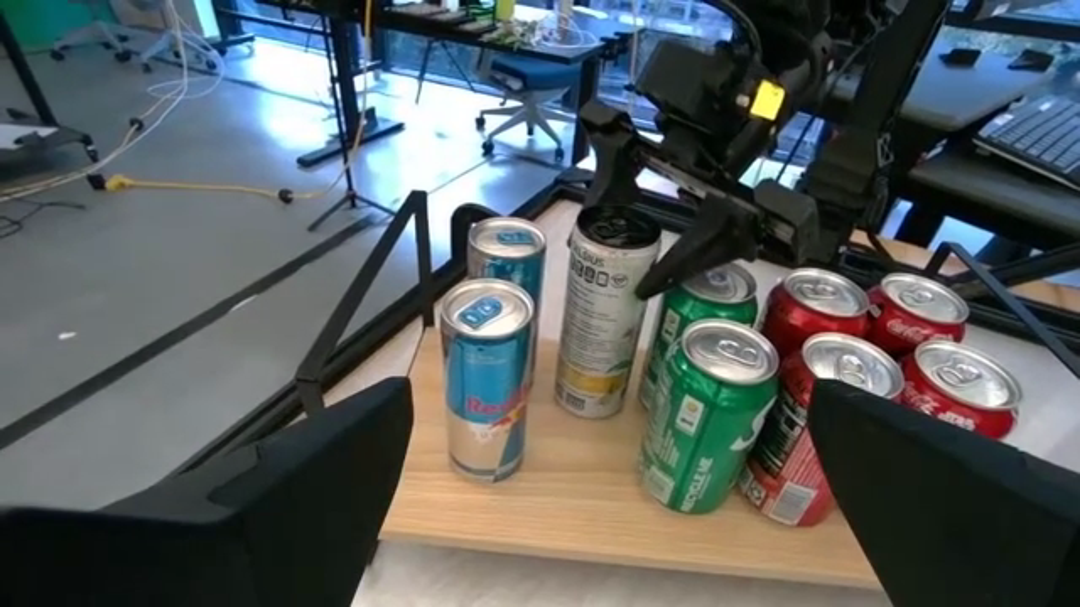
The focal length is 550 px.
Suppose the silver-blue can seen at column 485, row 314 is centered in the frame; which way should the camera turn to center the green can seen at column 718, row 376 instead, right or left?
right

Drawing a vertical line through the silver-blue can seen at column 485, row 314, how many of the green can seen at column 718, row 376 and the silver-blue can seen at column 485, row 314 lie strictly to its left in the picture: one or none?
none

